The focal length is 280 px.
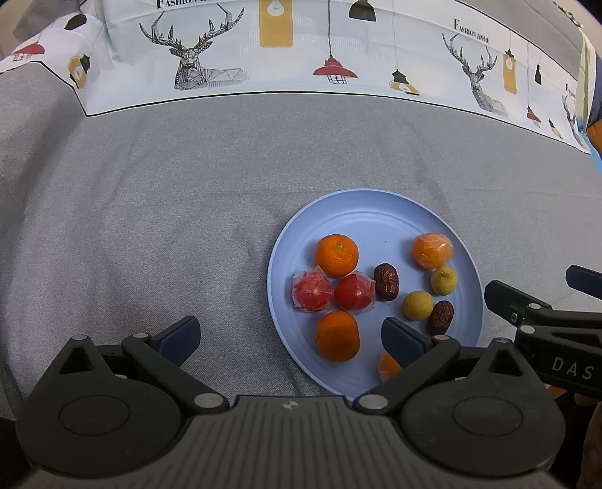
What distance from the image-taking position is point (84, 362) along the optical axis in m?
0.073

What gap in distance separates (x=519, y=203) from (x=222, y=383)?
45.9cm

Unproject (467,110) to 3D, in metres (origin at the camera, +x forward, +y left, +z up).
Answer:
(0.440, -0.361, 0.293)

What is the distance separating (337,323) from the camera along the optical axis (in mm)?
191

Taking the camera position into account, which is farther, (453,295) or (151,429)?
(453,295)

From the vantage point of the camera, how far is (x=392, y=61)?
0.432 metres

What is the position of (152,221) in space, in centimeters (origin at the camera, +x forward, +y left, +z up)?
(25.1, 13.8, 3.0)

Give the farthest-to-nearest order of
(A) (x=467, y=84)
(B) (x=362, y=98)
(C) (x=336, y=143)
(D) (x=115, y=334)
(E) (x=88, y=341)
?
(A) (x=467, y=84), (B) (x=362, y=98), (C) (x=336, y=143), (D) (x=115, y=334), (E) (x=88, y=341)

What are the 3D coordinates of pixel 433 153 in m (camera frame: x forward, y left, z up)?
(0.347, -0.201, 0.140)

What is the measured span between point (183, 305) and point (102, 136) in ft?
0.934

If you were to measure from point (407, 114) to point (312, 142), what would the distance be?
0.192 m

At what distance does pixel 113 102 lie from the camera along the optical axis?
1.103ft

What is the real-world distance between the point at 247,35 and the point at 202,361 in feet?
1.645

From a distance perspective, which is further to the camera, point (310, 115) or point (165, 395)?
point (310, 115)

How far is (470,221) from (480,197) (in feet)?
0.190

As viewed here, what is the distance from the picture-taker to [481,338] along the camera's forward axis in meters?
0.220

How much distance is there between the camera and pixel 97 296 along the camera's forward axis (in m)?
0.204

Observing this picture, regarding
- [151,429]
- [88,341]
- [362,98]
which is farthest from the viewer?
[362,98]

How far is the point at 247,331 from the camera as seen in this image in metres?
0.211

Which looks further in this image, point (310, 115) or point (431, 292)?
point (310, 115)

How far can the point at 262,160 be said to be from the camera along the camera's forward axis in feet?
1.003

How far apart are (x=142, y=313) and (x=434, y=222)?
286 millimetres

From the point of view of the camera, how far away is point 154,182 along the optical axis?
274 millimetres
